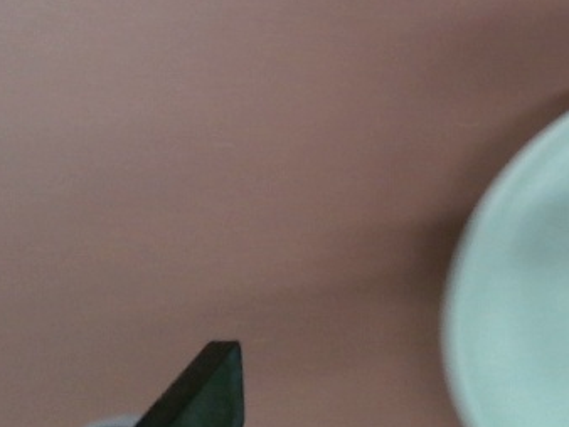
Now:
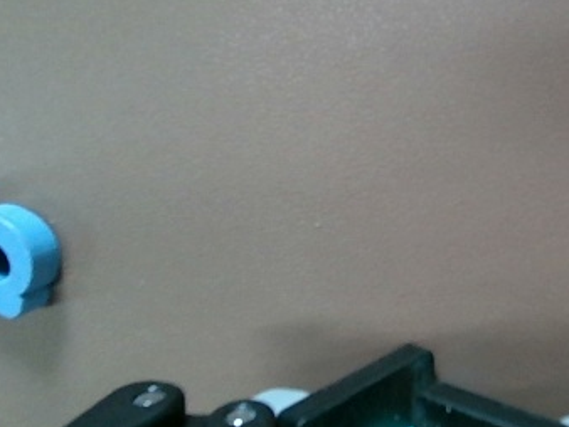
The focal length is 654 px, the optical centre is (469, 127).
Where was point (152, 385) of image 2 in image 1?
on the gripper
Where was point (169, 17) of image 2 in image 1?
out of view
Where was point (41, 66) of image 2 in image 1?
out of view
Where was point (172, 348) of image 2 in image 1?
out of view
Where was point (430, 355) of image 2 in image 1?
on the gripper
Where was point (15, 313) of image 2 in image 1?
out of view
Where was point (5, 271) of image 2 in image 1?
out of view
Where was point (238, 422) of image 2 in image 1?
on the gripper
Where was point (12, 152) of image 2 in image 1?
out of view
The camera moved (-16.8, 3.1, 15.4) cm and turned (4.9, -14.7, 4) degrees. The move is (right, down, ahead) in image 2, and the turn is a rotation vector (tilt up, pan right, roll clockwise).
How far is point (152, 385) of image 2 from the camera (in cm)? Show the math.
In image 1: it moves with the camera, so can't triangulate
Estimated depth ≈ 11.1 cm
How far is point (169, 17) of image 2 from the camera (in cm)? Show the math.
In image 1: out of view, so can't triangulate
Estimated depth ≈ 14.8 cm
